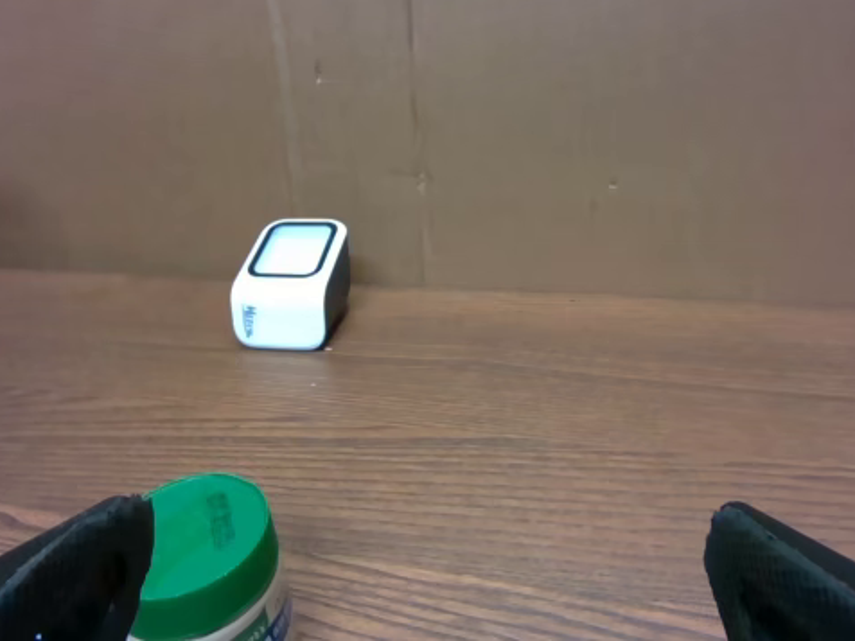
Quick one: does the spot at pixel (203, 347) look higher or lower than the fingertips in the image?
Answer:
higher
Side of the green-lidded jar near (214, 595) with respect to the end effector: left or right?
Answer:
left
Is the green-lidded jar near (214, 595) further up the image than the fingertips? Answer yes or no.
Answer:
no
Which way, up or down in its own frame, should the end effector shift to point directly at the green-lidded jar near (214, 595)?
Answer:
down
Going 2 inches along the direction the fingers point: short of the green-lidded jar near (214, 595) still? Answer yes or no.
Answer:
yes
